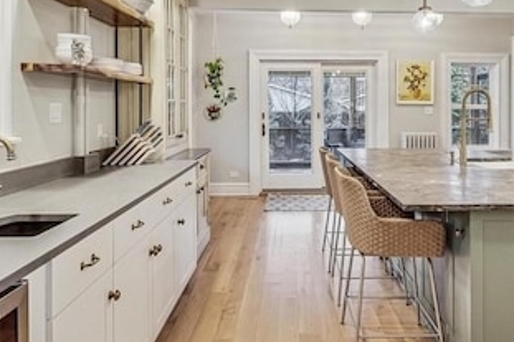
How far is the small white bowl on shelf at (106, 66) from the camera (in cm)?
256.4
